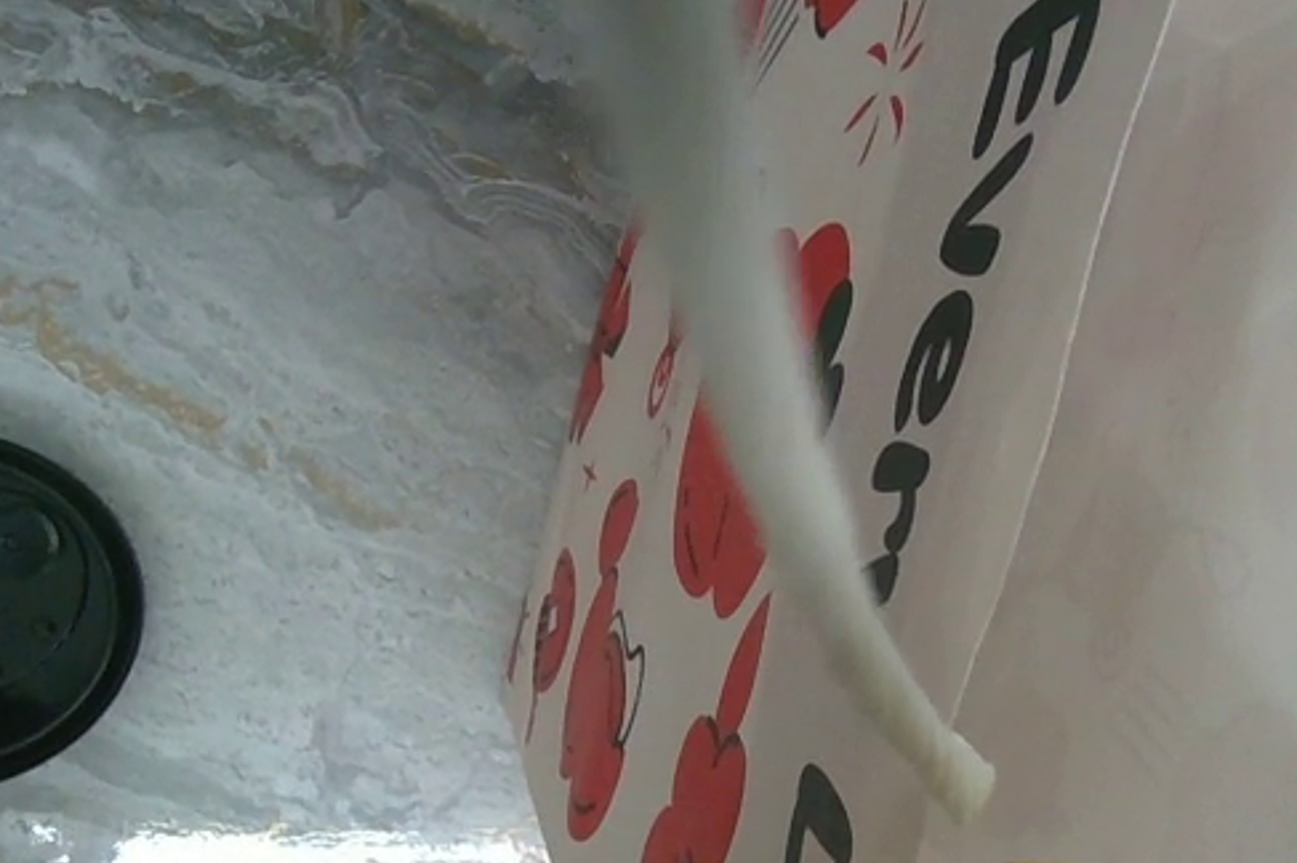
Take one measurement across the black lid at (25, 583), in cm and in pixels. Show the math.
True span ≈ 8.1 cm
Opposite edges: (25, 451), (25, 771)
Span in pixels = 771 - 451 = 320 px
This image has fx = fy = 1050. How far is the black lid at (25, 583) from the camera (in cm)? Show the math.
Distance from the camera = focal length * true span / span in pixels = 1050 * 8.1 / 320 = 26.6 cm
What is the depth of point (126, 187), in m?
0.278
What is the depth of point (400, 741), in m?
0.314
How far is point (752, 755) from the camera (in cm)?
11.3
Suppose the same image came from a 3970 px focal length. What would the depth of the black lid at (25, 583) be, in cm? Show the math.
Distance from the camera = focal length * true span / span in pixels = 3970 * 8.1 / 320 = 100.5 cm
